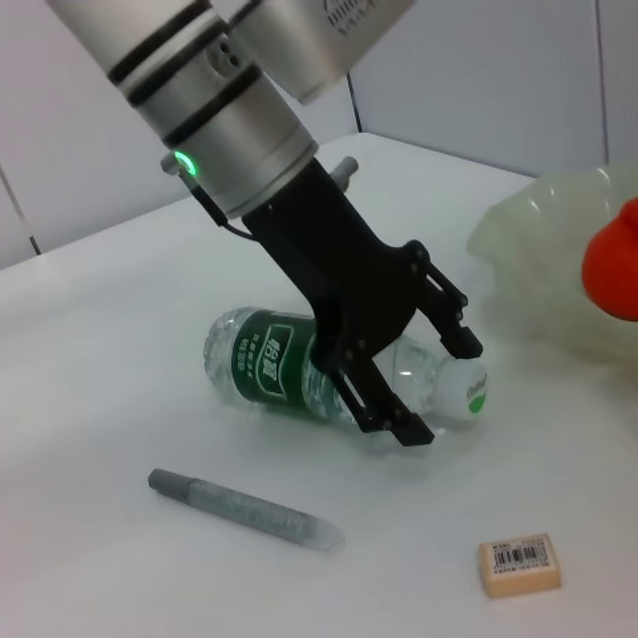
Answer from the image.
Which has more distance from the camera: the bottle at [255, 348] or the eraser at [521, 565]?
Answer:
The bottle
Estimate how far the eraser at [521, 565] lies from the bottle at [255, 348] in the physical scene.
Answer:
203 mm
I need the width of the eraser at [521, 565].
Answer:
32 mm
